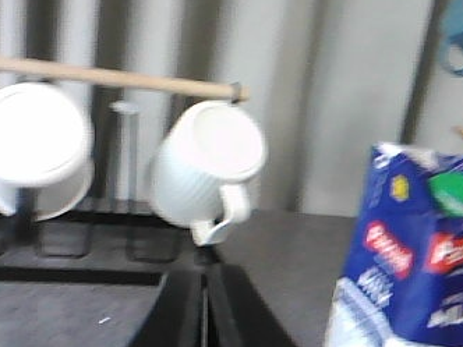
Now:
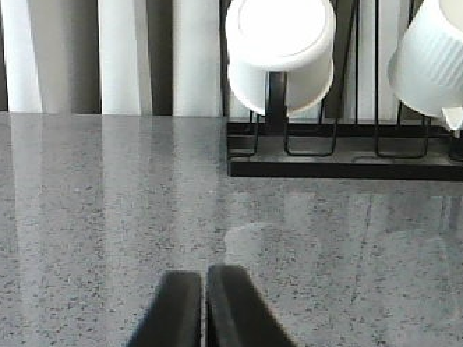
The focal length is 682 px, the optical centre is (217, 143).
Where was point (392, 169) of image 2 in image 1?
[144, 275]
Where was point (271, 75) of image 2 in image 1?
[21, 191]
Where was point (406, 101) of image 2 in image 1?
[160, 208]
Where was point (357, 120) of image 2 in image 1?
[117, 204]
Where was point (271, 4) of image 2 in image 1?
[26, 114]
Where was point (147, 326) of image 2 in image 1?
on the gripper
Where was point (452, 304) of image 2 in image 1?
out of view
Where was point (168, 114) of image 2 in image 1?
out of view
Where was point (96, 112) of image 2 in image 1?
out of view
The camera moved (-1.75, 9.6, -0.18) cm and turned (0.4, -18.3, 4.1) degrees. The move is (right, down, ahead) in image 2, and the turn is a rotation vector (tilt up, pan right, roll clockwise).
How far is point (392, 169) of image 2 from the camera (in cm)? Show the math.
In image 1: (144, 275)
Lens distortion: small
With the camera's turn undone = (144, 275) rotated by (-0.4, 18.3, -4.1) degrees = (374, 280)
Disparity in y = 280 - 169 = 111 px
Pixels from centre = 280 - 143 = 137 px
Depth = (focal length × move down - pixels from centre × move ahead) / disparity = (682 × 9.6 - 137 × (-0.18)) / 111 = (6547.2 - (-24.66)) / 111 = 6571.86 / 111 = 59.2 cm
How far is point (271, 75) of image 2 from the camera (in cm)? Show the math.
In image 1: (21, 191)
Lens distortion: small
With the camera's turn undone = (21, 191) rotated by (-0.4, 18.3, -4.1) degrees = (248, 200)
Disparity in y = 200 - 75 = 125 px
Pixels from centre = 200 - 143 = 57 px
Depth = (focal length × move down - pixels from centre × move ahead) / disparity = (682 × 9.6 - 57 × (-0.18)) / 125 = (6547.2 - (-10.26)) / 125 = 6557.46 / 125 = 52.5 cm
